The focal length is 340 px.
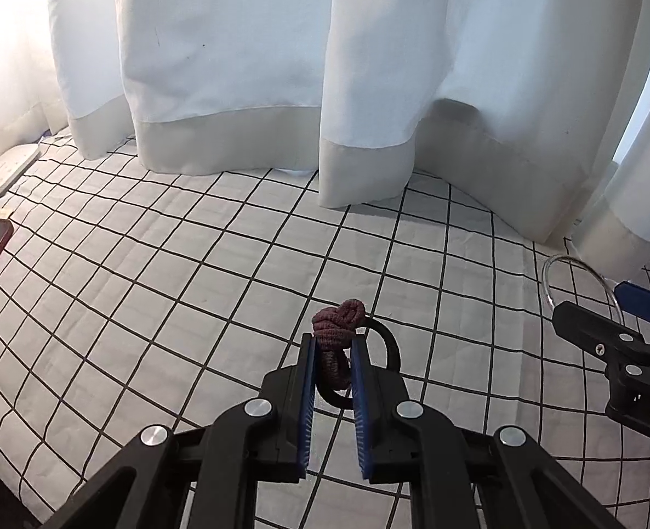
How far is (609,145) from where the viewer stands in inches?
7.80

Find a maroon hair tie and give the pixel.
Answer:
(335,331)

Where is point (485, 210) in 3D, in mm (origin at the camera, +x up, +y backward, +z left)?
(55, -312, -163)

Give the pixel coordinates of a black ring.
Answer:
(389,342)

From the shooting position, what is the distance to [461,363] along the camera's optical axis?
0.21m

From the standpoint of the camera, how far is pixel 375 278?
0.25 meters

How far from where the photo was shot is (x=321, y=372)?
0.388 feet

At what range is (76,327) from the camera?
0.692 feet

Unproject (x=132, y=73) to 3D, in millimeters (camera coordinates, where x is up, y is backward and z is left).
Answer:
(181, -245, 185)

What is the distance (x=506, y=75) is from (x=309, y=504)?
0.36m

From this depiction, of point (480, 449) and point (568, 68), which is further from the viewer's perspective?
point (568, 68)

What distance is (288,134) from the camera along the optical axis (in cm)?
31.9

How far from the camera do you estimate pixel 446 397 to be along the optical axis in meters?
0.19

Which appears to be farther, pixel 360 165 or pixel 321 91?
pixel 321 91

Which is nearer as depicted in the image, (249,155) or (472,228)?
(472,228)

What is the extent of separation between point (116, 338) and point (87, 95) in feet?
1.01

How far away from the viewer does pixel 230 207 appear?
0.30 meters

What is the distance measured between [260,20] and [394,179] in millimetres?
193
